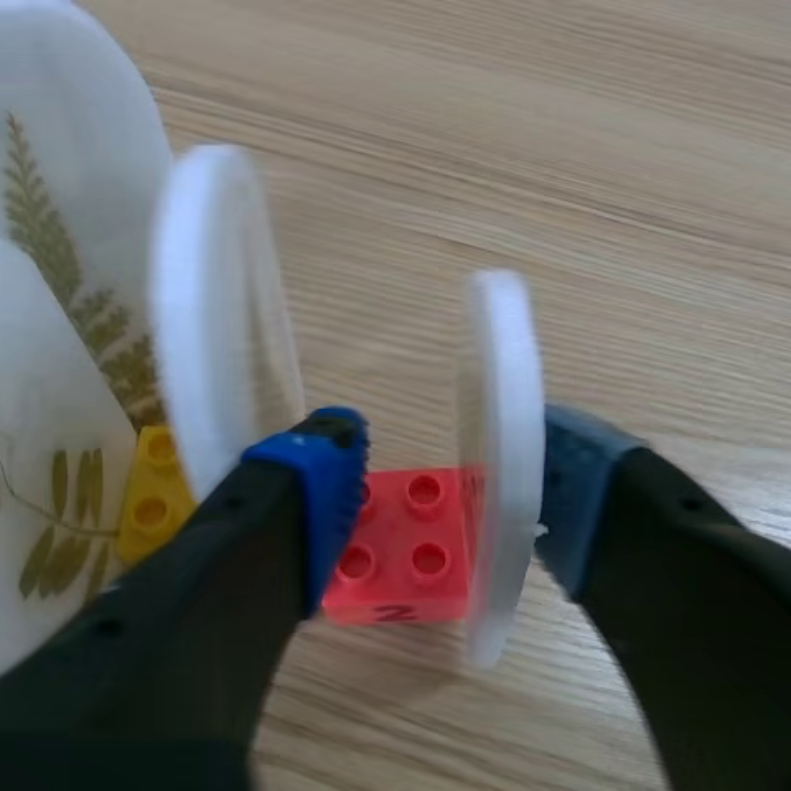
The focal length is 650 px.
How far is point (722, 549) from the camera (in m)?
0.085
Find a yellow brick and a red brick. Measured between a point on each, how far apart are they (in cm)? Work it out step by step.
Yellow brick: pixel (154, 495), depth ~ 14.4 cm
Red brick: pixel (411, 549), depth ~ 14.2 cm
Difference in the image plane ~ 5.8 cm
Depth difference = 14.4 - 14.2 = 0.2 cm
Straight-line distance = sqrt(difference in the image plane**2 + depth difference**2) = sqrt(5.8**2 + 0.2**2) = 5.8 cm
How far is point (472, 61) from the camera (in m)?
0.273
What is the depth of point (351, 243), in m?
0.214
